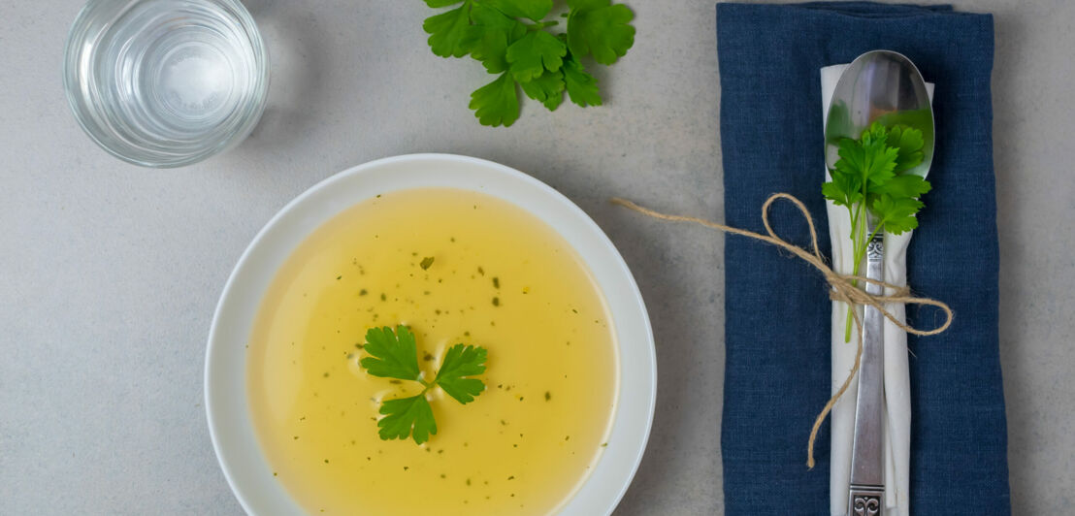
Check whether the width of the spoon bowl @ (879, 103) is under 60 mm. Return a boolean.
true
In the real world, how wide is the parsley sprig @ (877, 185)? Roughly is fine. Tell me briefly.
The estimated width of the parsley sprig @ (877, 185) is 39 mm.
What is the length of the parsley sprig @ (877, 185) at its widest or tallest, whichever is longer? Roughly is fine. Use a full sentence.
The longest visible dimension of the parsley sprig @ (877, 185) is 87 mm.
